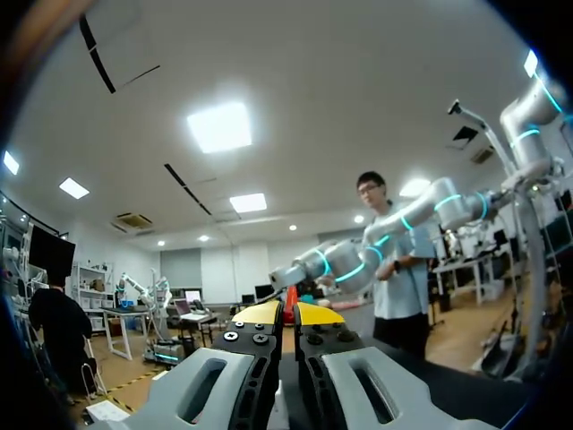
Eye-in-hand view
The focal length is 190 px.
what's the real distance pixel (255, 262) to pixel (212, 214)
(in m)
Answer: roughly 1.98 m
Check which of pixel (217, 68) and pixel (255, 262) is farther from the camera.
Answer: pixel (255, 262)
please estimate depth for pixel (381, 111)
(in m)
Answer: roughly 1.74 m
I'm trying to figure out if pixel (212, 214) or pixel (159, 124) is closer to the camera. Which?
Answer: pixel (159, 124)
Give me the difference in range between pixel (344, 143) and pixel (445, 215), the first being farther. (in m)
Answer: roughly 1.79 m
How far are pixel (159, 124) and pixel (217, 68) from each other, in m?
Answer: roughly 0.85 m
